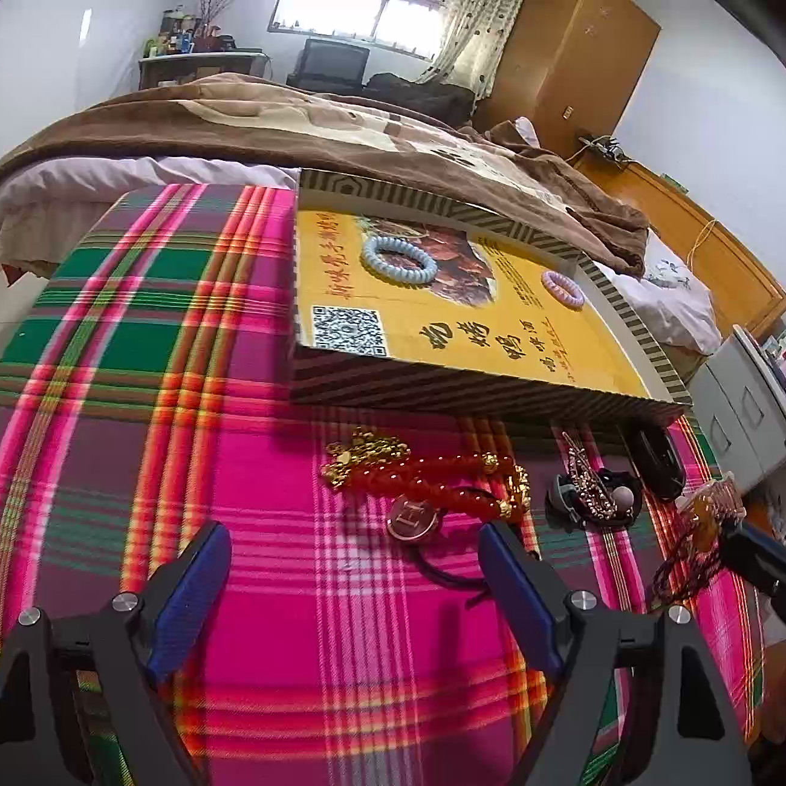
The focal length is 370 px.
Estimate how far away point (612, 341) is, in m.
0.297
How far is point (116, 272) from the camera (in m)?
0.185
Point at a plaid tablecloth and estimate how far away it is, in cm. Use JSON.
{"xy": [118, 423], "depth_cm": 13.4}
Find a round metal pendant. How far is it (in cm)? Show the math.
Pixel: (413, 516)
Edges: (407, 542), (418, 502)
Size in pixels = sqrt((418 - 407)**2 + (542 - 502)**2) = 41 px
Physical size ~ 1.6 cm
Distance = focal length * physical size / size in pixels = 370 * 1.6 / 41 = 14.4 cm
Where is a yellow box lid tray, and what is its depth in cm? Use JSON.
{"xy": [457, 387], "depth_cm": 16.1}
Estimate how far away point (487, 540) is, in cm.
10.9
